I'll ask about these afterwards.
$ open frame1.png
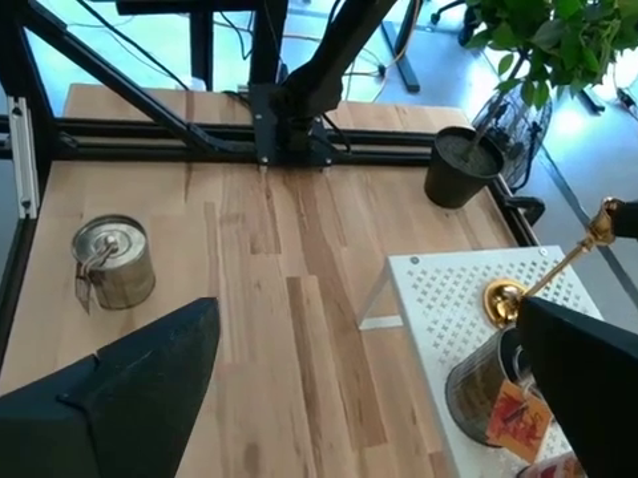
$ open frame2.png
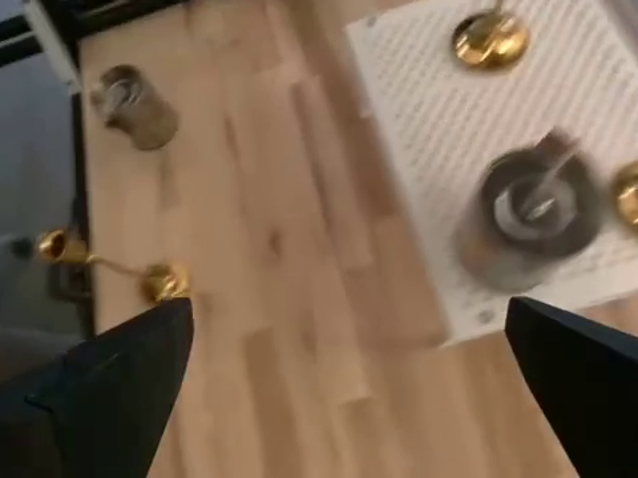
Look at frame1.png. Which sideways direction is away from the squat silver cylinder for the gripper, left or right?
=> right
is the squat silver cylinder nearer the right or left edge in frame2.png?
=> right
